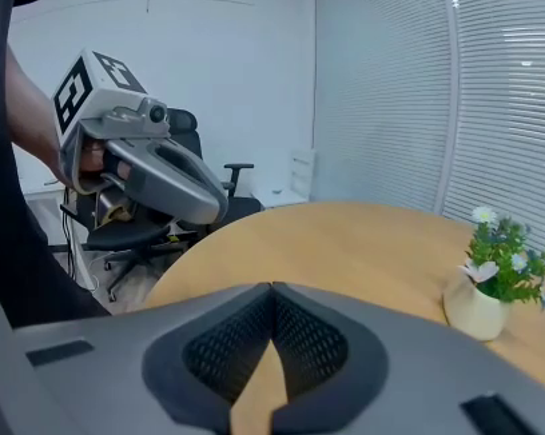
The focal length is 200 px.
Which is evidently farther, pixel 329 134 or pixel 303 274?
pixel 329 134

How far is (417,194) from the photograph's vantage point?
0.877m

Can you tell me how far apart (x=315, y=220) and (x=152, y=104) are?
1.792 ft

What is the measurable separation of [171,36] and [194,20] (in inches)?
9.49

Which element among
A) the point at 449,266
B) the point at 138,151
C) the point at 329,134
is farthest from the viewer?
the point at 329,134

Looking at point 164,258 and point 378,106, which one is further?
point 164,258

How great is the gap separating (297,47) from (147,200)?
2074 mm

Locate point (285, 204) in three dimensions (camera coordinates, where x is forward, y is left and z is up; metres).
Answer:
(1.691, -0.107, 0.106)

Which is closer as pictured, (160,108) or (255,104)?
(160,108)

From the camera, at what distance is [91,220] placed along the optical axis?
158mm

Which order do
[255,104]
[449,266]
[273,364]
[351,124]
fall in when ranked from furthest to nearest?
[255,104] → [351,124] → [449,266] → [273,364]

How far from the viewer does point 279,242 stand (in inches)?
19.93

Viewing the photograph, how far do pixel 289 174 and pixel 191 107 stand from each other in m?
1.102

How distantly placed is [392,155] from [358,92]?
1.550 ft

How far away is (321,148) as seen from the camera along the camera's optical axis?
1534 millimetres

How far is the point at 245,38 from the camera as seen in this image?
4.296ft

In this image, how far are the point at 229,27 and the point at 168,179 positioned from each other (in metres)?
1.943

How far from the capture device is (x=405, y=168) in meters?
0.906

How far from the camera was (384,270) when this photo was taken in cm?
40.3

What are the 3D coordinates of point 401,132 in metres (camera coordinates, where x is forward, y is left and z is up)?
(0.872, -0.675, 0.421)

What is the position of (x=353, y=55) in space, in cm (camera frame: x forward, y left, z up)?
(98.7, -53.2, 103.4)

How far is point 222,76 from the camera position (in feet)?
4.594

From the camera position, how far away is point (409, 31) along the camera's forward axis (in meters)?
0.615
